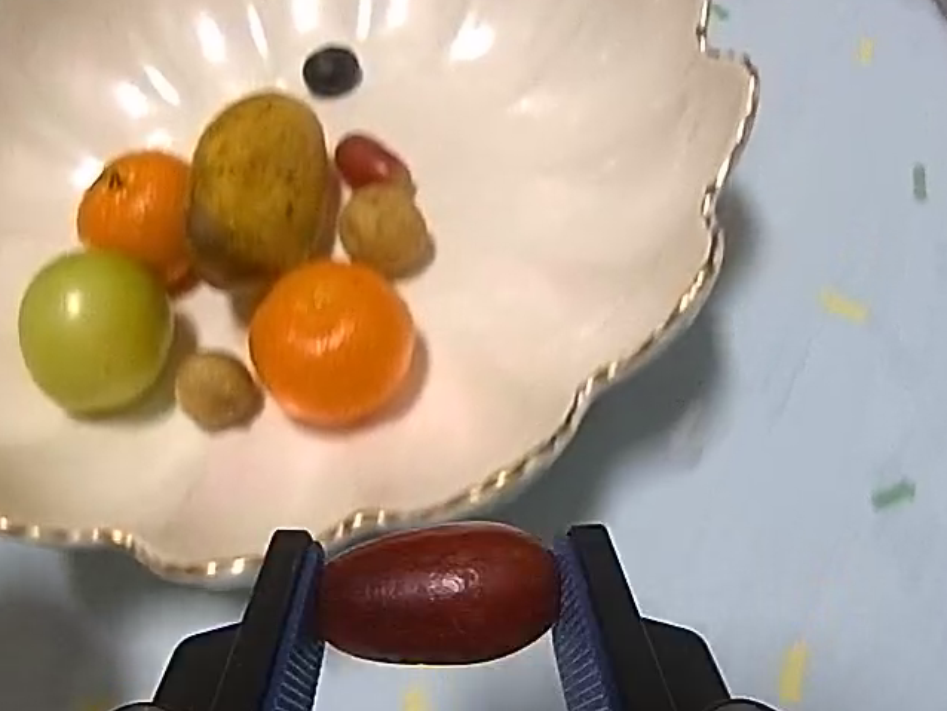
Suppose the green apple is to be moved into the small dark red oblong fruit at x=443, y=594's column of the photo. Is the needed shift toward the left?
No.
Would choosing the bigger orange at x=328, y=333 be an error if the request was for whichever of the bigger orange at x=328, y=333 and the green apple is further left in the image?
Yes.
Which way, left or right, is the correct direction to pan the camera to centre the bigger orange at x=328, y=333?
Left.
